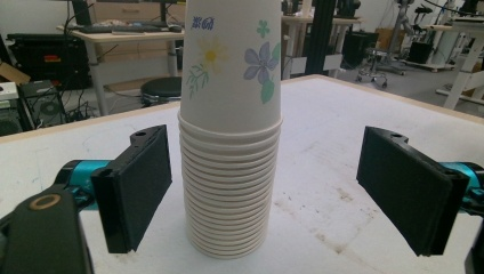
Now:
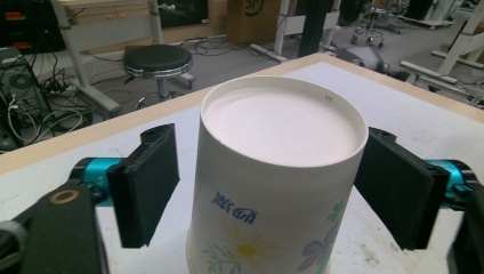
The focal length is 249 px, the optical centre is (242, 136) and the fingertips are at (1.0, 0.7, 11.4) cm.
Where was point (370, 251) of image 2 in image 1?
[345, 192]
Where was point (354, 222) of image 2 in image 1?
[333, 174]
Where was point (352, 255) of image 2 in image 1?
[328, 194]
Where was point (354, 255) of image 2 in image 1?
[330, 194]
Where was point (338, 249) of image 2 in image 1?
[316, 190]
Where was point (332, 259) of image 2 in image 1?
[310, 196]
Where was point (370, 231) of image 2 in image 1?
[347, 180]
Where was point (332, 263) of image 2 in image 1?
[310, 198]
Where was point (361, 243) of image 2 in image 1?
[337, 187]
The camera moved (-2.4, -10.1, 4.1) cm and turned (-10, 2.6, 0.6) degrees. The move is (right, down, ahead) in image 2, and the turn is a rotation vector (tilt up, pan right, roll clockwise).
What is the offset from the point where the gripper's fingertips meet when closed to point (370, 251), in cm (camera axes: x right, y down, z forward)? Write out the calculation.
In image 1: (345, 192)
Lens distortion: small
Without the rotation = (345, 192) rotated by (10, -2.6, -0.6) degrees = (330, 146)
Shift in y = 146 - 251 = -105 px
Pixels from centre = 146 - 136 = 10 px
Depth = (focal length * move down - pixels from centre * move ahead) / shift = (249 * (-10.1) - 10 * 4.1) / (-105) = (-2514.9 - 41) / (-105) = -2555.9 / (-105) = 24.3 cm
Right of the camera ~ 12.7 cm
Down from the camera ~ 11.4 cm
From the fingertips = (right, down, depth) - fingertips = (12.7, 11.4, 24.3) - (1.0, 0.7, 11.4) = (11.7, 10.7, 12.9) cm
Between the fingers? no
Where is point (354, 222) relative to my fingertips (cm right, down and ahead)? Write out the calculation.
In image 1: (333, 174)
Lens distortion: small
Without the rotation = (333, 174) rotated by (10, -2.6, -0.6) degrees = (320, 129)
Shift in y = 129 - 222 = -93 px
Pixels from centre = 129 - 136 = -7 px
Depth = (focal length * move down - pixels from centre * move ahead) / shift = (249 * (-10.1) - (-7) * 4.1) / (-93) = (-2514.9 - (-28.7)) / (-93) = -2486.2 / (-93) = 26.7 cm
Right of the camera ~ 12.2 cm
Down from the camera ~ 9.2 cm
From the fingertips = (right, down, depth) - fingertips = (12.2, 9.2, 26.7) - (1.0, 0.7, 11.4) = (11.2, 8.5, 15.3) cm
Between the fingers? no
